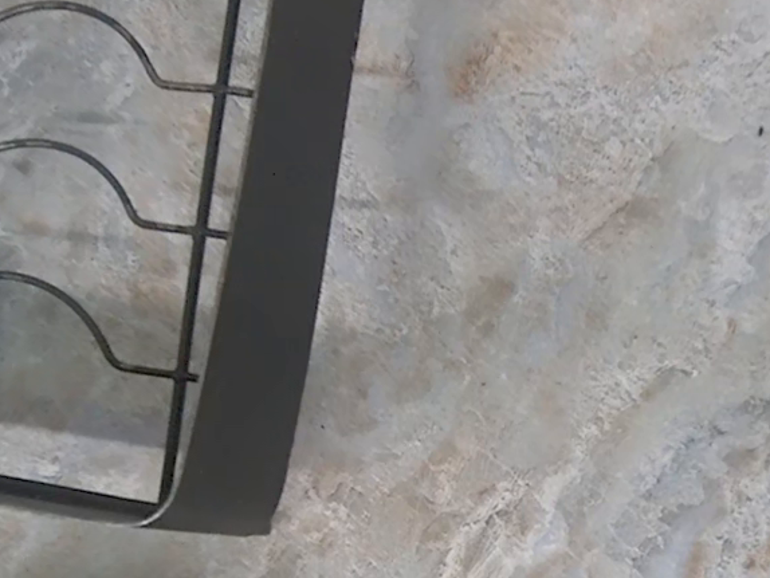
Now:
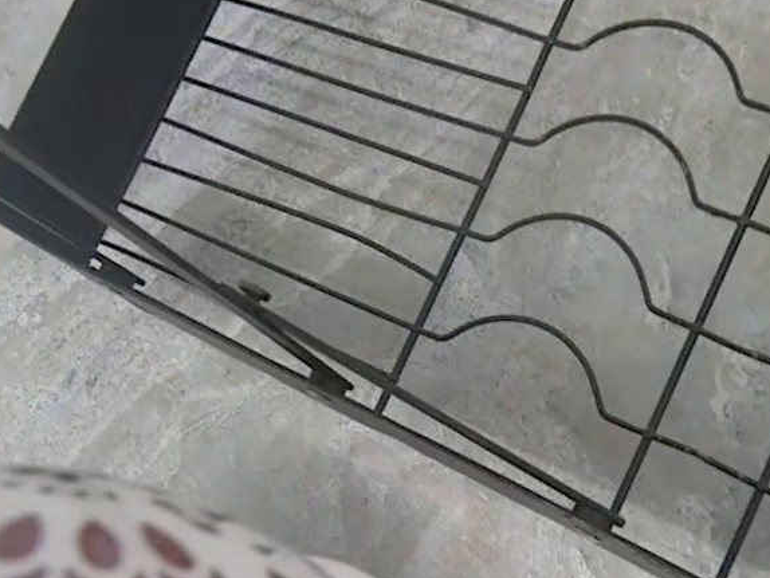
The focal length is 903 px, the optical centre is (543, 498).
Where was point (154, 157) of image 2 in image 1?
out of view
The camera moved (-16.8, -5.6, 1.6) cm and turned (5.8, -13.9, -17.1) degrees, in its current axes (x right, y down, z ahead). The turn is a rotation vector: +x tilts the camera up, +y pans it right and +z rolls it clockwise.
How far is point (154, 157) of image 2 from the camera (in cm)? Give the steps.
In image 1: out of view, so can't triangulate
Estimated depth ≈ 38.9 cm
